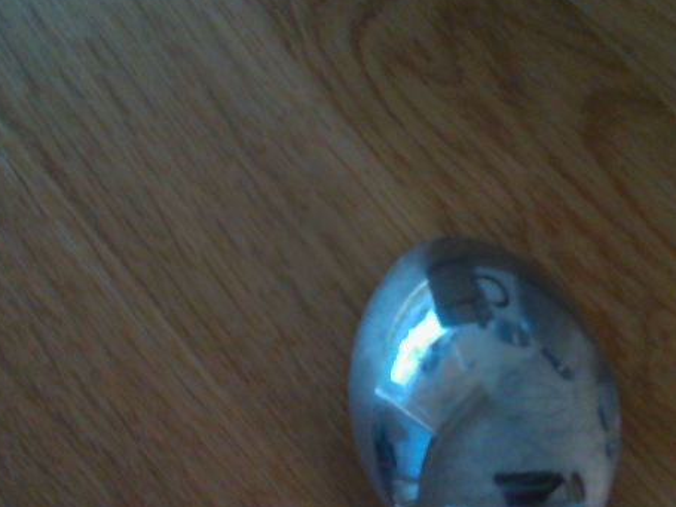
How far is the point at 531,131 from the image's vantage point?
184mm

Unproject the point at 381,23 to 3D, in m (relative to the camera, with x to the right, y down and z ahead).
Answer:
(0.009, -0.049, 0.192)

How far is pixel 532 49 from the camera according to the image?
19.0cm

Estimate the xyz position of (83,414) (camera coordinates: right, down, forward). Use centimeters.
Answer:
(-4.8, 3.0, 16.9)

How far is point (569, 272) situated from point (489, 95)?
4.0cm

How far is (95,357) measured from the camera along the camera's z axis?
0.172 metres

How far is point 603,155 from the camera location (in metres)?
0.182

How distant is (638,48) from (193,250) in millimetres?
100

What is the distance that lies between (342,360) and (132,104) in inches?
2.72

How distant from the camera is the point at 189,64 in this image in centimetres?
19.0

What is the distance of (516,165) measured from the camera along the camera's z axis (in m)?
0.182

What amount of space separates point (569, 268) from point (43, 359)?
103 millimetres

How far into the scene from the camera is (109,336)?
0.173 metres

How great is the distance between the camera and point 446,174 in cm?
18.2

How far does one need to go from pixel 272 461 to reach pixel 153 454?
22mm

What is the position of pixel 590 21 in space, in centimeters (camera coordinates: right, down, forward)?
(5.3, -4.8, 19.1)

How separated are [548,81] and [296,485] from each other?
0.314 ft

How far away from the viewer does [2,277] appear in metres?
0.177
